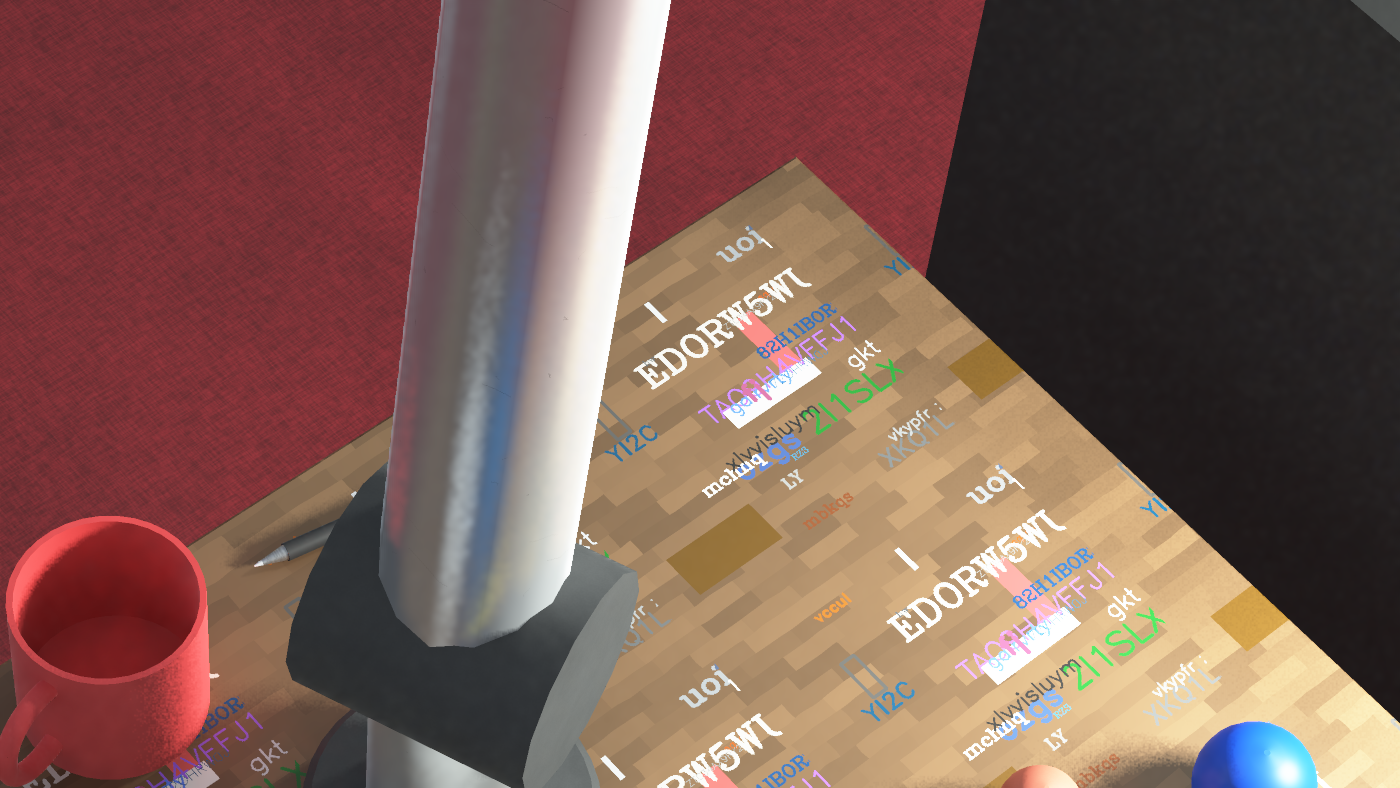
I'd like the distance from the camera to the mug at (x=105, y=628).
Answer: around 1.80m
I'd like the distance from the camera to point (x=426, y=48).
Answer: around 2.87m
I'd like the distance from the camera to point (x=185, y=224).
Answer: around 2.76m
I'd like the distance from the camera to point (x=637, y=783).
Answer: around 1.78m
